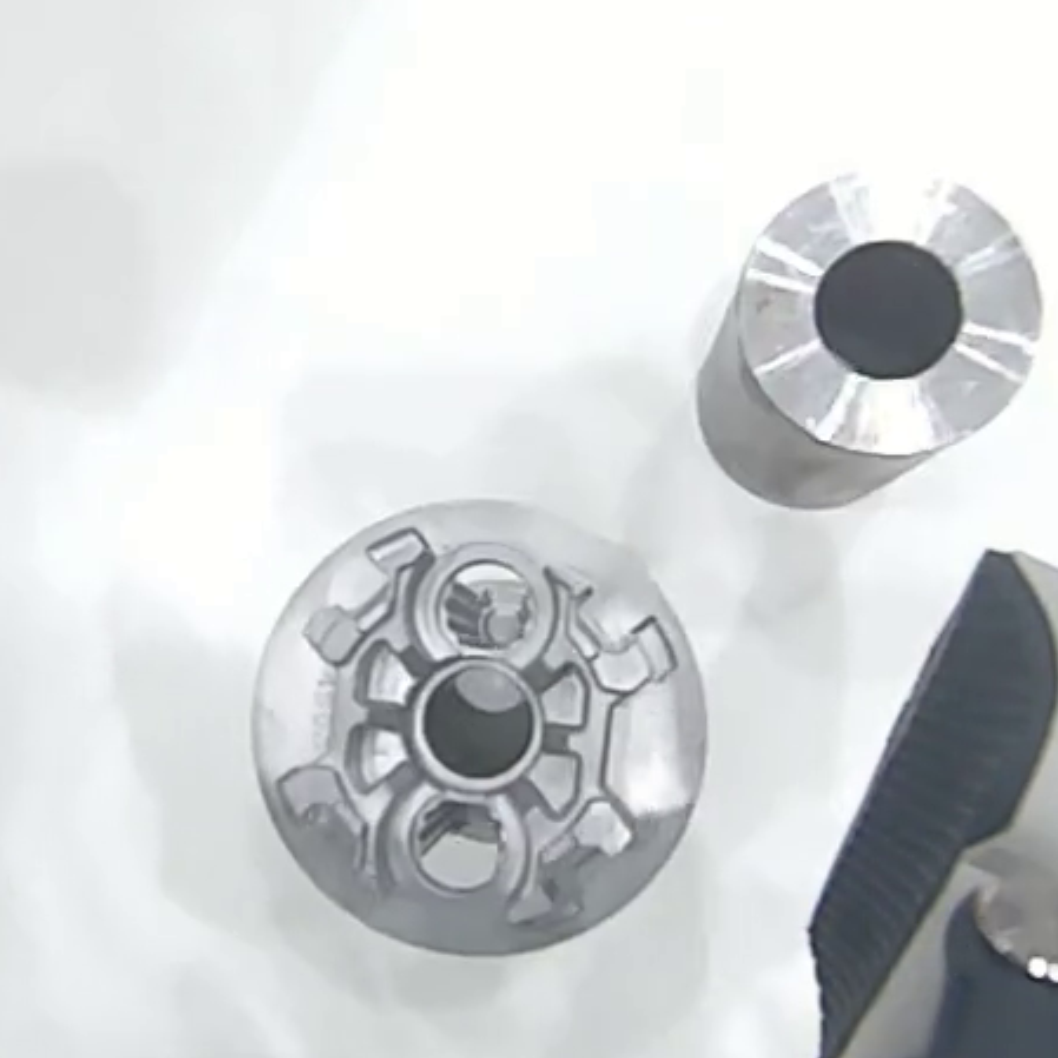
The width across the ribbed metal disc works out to 5.8 cm.
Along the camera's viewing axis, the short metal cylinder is 14.4 cm out.
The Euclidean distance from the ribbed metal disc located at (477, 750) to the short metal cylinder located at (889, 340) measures 7.4 cm.
